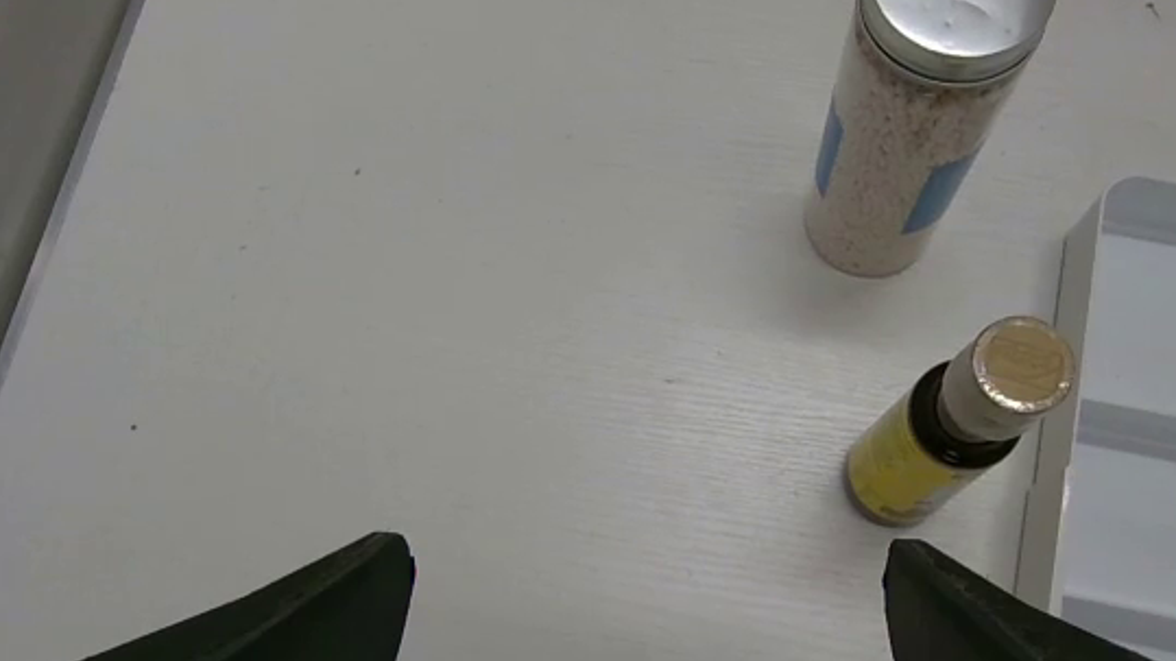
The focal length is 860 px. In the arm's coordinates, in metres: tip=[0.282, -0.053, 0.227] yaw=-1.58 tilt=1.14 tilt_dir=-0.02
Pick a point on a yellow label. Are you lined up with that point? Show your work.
Yellow label: at (900, 483)
Where the gripper would land if lowered vertically: (653, 632)
Offset right in the image ≈ 0.089 m
Offset up in the image ≈ 0.049 m
Image right, in the arm's axes = (cos(yaw), sin(yaw)) = (cos(-1.58), sin(-1.58)) = (-0.009, -1.000)
Image up, in the arm's axes = (-sin(yaw), cos(yaw)) = (1.000, -0.009)
Move = offset right * image right + offset up * image up = 0.089 * (-0.009, -1.000) + 0.049 * (1.000, -0.009) = (0.048, -0.089) m
Goal = tip + move = (0.282, -0.053) + (0.048, -0.089) = (0.330, -0.142) m
Length of the move = sqrt(0.048^2 + (-0.089)^2) = 0.101 m
Lined up (within 0.02 m)? 0.101 >= 0.02, so no
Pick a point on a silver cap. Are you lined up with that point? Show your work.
Silver cap: at (958, 3)
Where the gripper would land if lowered vertically: (653, 632)
Offset right in the image ≈ 0.091 m
Offset up in the image ≈ 0.176 m
Image right, in the arm's axes = (cos(yaw), sin(yaw)) = (cos(-1.58), sin(-1.58)) = (-0.009, -1.000)
Image up, in the arm's axes = (-sin(yaw), cos(yaw)) = (1.000, -0.009)
Move = offset right * image right + offset up * image up = 0.091 * (-0.009, -1.000) + 0.176 * (1.000, -0.009) = (0.175, -0.093) m
Goal = tip + move = (0.282, -0.053) + (0.175, -0.093) = (0.457, -0.146) m
Length of the move = sqrt(0.175^2 + (-0.093)^2) = 0.198 m
Lined up (within 0.02 m)? 0.198 >= 0.02, so no
